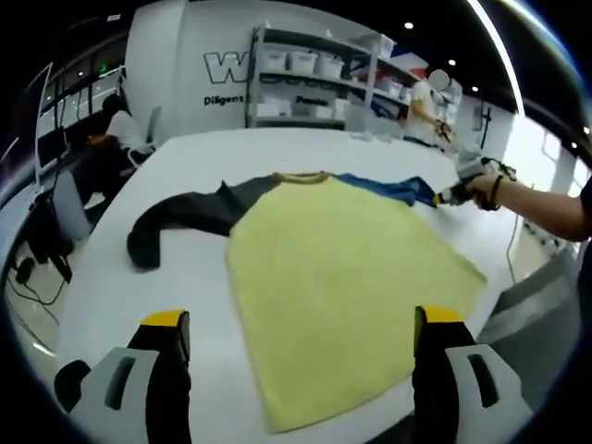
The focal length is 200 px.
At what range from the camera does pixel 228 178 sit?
1.385 ft

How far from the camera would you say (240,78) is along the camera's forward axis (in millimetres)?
1966

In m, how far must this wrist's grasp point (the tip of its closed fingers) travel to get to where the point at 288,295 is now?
0.079

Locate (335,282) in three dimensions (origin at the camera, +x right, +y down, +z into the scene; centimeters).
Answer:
(4.1, 7.0, 21.7)

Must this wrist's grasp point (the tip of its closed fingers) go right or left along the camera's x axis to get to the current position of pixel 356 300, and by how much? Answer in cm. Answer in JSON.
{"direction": "right", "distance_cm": 6.5}

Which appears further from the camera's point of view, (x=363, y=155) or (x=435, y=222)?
(x=363, y=155)

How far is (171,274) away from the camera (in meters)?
0.198

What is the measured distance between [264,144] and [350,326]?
0.684 metres

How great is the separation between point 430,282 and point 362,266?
0.352 ft

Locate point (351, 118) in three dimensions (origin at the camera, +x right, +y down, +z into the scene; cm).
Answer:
(56.2, -113.1, 190.4)

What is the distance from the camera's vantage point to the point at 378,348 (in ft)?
0.494

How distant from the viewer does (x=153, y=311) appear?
0.499ft

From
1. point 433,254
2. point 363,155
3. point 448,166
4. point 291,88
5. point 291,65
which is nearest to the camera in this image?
point 433,254

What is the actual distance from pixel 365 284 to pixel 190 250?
0.231 meters

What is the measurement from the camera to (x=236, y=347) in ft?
0.477

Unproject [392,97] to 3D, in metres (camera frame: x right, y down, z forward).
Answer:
(1.366, -1.827, 2.237)

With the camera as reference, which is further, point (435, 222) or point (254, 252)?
point (435, 222)

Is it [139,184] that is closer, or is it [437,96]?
[139,184]

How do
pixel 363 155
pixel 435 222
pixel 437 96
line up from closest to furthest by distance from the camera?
pixel 435 222 < pixel 363 155 < pixel 437 96

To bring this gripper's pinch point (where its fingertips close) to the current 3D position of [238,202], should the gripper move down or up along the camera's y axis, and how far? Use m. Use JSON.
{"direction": "up", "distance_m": 0.084}

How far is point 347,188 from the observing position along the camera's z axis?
423mm

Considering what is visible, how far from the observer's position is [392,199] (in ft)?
1.305

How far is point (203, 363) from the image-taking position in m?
0.125

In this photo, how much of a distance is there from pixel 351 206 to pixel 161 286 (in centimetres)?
33.4

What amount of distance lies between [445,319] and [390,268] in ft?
0.589

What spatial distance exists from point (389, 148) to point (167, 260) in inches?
43.64

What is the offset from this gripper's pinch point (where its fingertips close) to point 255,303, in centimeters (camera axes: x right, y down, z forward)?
(-4.3, 3.3, 6.1)
